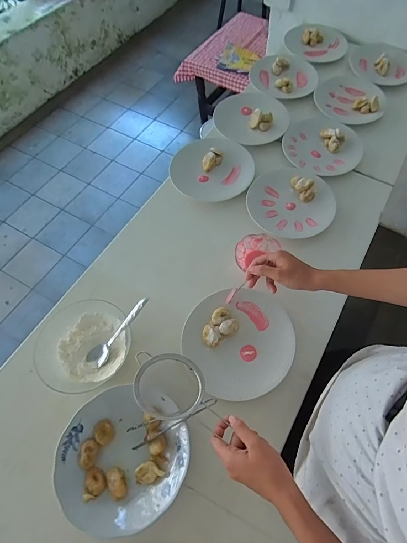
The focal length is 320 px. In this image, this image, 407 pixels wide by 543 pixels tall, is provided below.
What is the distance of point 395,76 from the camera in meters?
0.886

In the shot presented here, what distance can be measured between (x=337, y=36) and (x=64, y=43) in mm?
1800

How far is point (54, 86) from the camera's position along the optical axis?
2.171 m

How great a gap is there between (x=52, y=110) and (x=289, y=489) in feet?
7.933

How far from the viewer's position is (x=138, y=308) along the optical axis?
0.575 m

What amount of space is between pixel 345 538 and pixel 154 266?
55.2 cm

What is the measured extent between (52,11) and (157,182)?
1166mm

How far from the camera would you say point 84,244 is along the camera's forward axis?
5.484ft

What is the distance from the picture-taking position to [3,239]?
1.700m

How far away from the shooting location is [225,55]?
1551 millimetres

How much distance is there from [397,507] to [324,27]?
1.293m

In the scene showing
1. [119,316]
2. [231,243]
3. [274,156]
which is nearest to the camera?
[119,316]

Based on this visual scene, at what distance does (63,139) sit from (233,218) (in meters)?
1.668

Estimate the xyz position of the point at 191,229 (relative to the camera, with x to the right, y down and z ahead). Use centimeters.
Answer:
(-2.1, -9.1, 70.3)

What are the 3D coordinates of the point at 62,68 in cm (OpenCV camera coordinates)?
(-86.9, -128.0, 215.1)

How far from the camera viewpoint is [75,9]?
205.1 centimetres

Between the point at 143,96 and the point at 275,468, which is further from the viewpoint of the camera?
the point at 143,96

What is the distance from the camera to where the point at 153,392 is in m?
0.534

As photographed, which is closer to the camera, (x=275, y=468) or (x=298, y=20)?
(x=275, y=468)

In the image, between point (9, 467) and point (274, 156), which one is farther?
point (274, 156)

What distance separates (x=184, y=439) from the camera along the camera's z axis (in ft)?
1.648

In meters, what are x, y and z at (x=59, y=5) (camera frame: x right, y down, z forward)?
(-0.812, -1.534, 1.975)

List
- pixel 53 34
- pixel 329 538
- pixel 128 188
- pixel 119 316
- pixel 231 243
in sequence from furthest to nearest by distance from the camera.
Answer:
pixel 53 34 > pixel 128 188 > pixel 231 243 > pixel 119 316 > pixel 329 538
